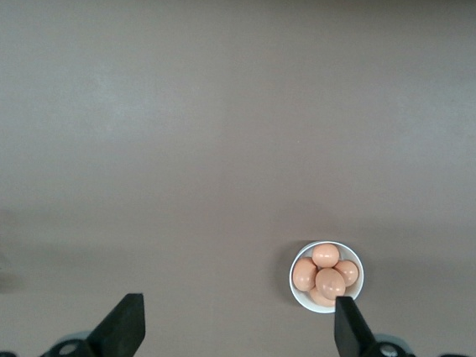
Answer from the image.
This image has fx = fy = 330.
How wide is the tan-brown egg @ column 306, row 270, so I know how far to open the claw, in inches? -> Around 1.3 in, I'd say.
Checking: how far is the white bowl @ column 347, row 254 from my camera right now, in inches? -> About 20.9 in.
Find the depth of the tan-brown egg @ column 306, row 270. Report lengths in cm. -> Looks like 51.3 cm.
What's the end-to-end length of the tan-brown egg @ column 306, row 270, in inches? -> Roughly 2.0 in at its longest.
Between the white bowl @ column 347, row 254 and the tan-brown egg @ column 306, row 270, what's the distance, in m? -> Estimated: 0.075 m.
